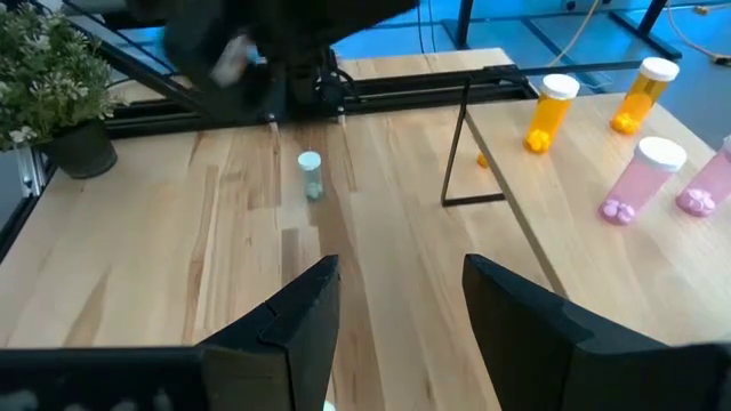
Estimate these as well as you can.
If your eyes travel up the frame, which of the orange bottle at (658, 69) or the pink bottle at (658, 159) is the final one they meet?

The orange bottle

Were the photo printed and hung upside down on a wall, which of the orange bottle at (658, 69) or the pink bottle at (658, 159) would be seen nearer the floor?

The orange bottle

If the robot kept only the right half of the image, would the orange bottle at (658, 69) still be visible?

Yes

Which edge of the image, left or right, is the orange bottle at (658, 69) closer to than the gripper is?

Right

